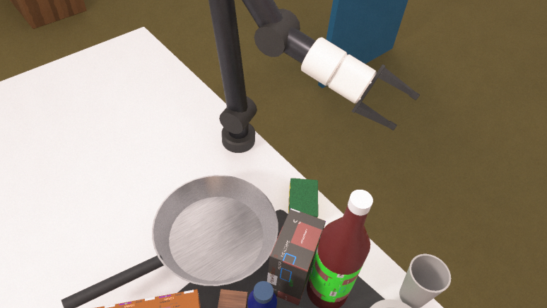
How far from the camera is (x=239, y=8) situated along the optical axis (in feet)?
8.417

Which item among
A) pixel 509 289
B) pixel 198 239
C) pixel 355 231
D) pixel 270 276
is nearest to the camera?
pixel 355 231

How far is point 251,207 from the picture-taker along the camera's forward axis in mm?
906

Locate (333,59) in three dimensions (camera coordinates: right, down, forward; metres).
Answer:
(0.101, -0.159, 0.729)

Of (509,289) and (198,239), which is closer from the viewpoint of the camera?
(198,239)

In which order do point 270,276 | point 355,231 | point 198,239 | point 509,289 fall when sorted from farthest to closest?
point 509,289 > point 198,239 > point 270,276 > point 355,231

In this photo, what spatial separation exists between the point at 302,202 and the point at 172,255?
0.277m

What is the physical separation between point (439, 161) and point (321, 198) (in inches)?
44.51

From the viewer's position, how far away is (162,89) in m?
1.132

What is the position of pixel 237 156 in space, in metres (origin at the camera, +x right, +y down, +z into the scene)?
(-0.083, 0.005, 1.004)

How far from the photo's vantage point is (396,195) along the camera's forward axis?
1.763 meters

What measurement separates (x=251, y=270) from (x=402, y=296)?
0.911 feet

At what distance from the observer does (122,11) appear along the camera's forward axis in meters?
2.477

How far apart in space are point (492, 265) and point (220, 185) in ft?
3.851

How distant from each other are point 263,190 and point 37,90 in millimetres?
652

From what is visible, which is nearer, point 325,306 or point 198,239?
point 325,306

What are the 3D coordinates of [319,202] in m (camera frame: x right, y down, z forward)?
(0.099, 0.103, 0.936)

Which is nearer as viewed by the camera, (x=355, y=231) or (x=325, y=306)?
(x=355, y=231)

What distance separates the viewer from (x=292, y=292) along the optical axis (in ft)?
2.481

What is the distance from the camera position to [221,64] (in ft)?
2.767

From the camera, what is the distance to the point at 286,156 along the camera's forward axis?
185.9cm

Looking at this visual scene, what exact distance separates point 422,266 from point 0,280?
2.511 feet

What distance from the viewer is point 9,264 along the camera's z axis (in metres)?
0.806
